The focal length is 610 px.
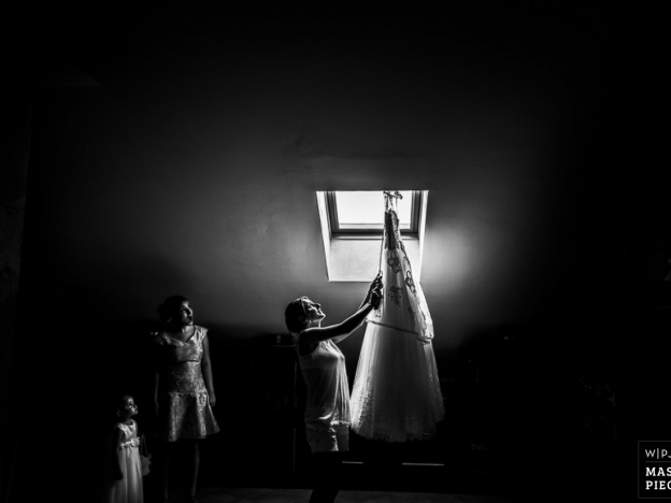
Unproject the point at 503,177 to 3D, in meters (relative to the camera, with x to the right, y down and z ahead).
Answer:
(0.86, -0.38, 3.12)

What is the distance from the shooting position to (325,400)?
105 inches

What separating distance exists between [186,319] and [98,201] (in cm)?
83

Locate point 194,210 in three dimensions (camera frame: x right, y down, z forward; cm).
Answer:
(-80, -23, 346)

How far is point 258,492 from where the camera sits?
3.90 m

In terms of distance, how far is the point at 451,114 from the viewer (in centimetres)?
282

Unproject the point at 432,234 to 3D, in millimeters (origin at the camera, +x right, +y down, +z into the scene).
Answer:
(561, -96, 3518)

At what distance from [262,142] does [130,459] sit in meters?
1.79

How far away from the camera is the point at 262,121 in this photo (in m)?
2.93

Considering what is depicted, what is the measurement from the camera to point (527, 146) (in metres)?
2.95

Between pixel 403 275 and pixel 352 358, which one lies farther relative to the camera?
pixel 352 358

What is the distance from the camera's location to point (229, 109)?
9.46 feet

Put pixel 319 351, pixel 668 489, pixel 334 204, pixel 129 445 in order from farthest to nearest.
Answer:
1. pixel 334 204
2. pixel 129 445
3. pixel 319 351
4. pixel 668 489

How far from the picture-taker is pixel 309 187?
3.28m

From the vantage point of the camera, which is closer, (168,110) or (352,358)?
(168,110)

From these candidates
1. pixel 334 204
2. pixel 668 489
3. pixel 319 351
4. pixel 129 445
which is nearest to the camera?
pixel 668 489

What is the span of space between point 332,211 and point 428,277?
28.6 inches

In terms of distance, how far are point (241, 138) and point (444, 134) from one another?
0.99m

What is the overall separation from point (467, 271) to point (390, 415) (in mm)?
1105

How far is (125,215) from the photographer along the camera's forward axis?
11.5ft

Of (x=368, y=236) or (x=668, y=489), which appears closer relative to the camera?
(x=668, y=489)

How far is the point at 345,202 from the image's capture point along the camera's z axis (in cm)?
391

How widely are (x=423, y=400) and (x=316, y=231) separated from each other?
1149 mm
